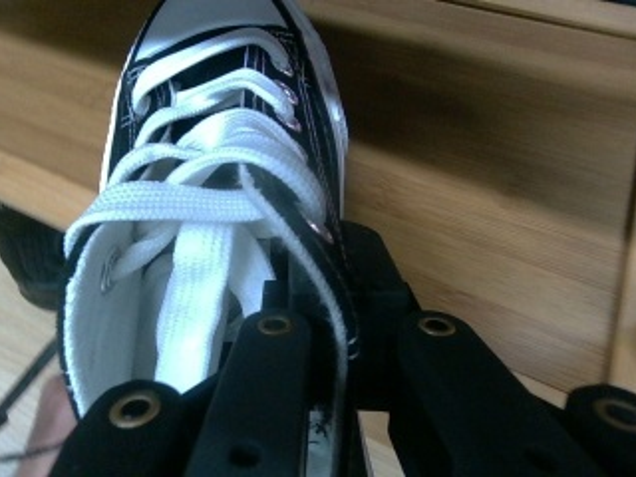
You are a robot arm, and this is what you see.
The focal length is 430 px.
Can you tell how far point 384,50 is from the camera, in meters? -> About 0.226 m.
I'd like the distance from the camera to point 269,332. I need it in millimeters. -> About 72 mm.
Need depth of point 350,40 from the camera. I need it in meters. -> About 0.230 m.
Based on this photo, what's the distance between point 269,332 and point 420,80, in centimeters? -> About 18.0 cm.
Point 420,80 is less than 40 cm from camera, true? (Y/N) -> Y.
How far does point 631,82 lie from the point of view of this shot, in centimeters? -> About 21.0 cm.
